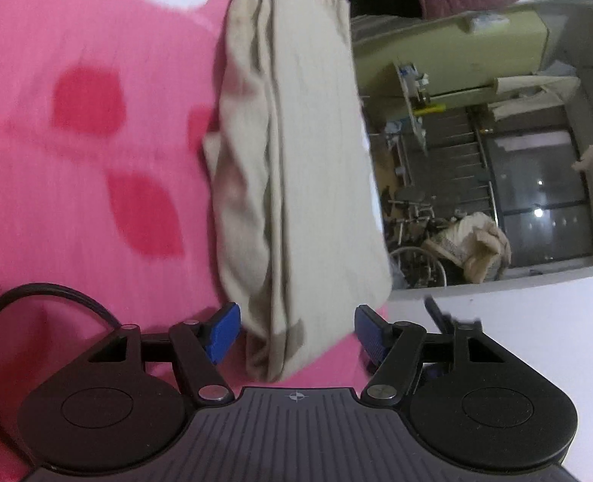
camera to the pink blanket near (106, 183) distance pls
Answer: Roughly 11.0 centimetres from the viewpoint.
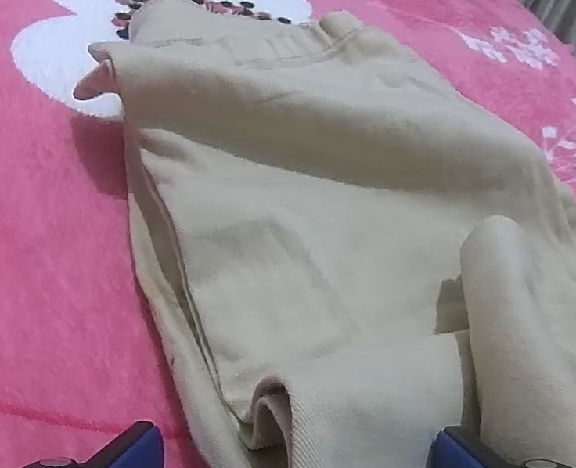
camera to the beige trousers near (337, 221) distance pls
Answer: Roughly 22.6 centimetres from the viewpoint.
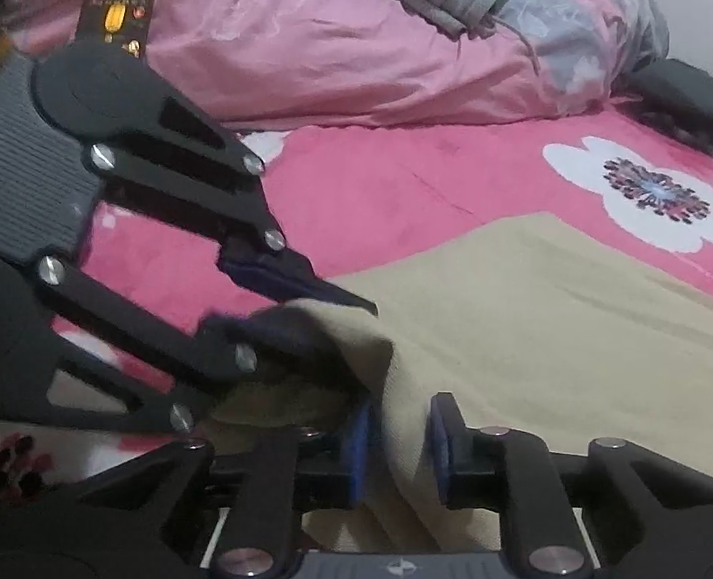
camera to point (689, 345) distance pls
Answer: Roughly 23.1 centimetres from the viewpoint.
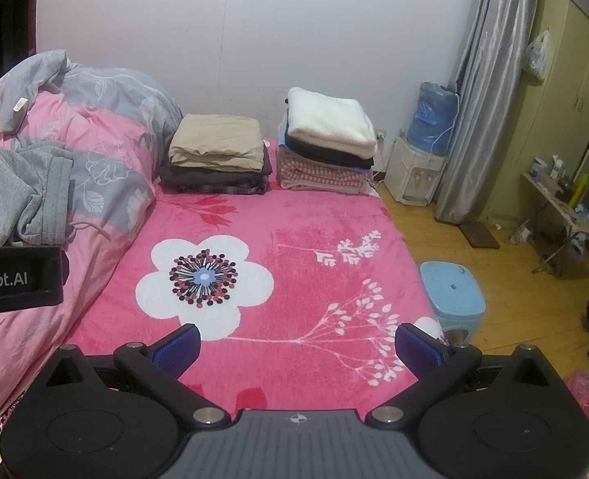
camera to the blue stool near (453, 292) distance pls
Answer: Roughly 91.7 centimetres from the viewpoint.
